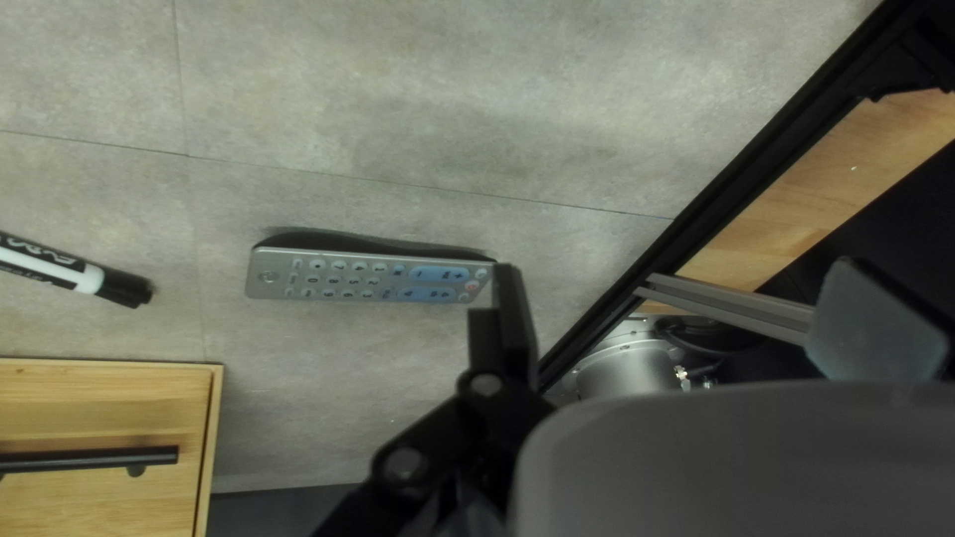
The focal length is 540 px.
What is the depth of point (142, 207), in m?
0.283
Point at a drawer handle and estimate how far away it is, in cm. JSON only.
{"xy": [134, 457], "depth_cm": 34.7}
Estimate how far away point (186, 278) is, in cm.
33.8
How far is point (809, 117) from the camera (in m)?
0.288
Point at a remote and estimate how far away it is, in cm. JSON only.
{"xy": [310, 265], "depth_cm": 30.3}
